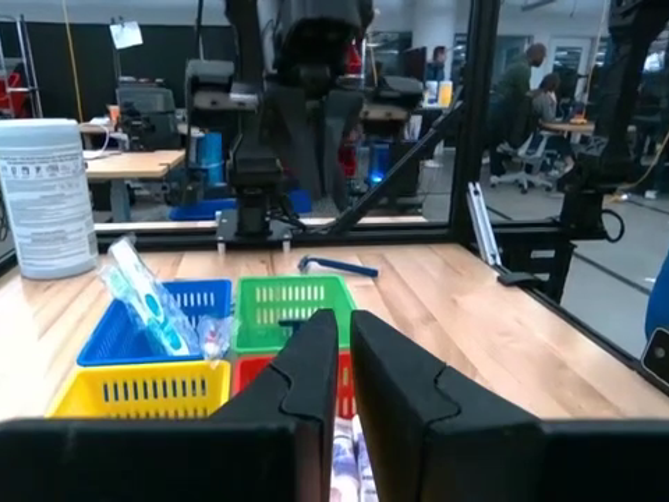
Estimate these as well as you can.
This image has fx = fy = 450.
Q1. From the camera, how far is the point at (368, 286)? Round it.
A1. Around 62 centimeters

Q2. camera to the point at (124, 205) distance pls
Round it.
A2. Around 233 centimeters

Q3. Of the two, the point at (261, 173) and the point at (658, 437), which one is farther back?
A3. The point at (261, 173)

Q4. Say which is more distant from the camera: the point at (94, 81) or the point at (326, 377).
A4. The point at (94, 81)

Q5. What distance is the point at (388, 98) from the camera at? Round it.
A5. Around 37 centimeters

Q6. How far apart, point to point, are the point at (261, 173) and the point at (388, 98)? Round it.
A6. Around 37 centimeters

